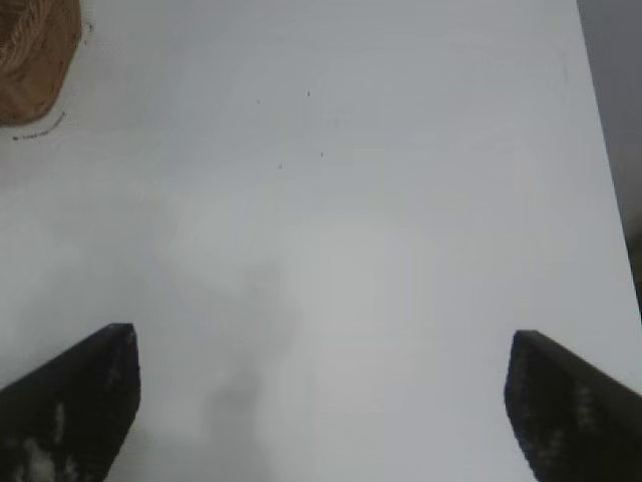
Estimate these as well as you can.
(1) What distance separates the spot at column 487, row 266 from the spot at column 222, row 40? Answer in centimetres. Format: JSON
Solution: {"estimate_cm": 33.3}
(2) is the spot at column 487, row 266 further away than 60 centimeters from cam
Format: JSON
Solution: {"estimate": false}
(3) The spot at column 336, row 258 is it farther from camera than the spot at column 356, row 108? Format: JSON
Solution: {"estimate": false}
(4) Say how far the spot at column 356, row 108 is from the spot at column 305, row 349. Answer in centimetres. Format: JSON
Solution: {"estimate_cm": 22.8}
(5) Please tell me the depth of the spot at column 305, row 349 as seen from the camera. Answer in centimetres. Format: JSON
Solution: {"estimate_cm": 35.8}
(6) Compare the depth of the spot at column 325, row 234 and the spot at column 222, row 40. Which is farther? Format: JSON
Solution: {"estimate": "spot at column 222, row 40"}
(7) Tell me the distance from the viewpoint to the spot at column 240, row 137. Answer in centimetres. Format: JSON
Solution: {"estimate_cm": 45.2}
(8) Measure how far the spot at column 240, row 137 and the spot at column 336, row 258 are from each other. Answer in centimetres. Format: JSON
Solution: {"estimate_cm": 14.5}
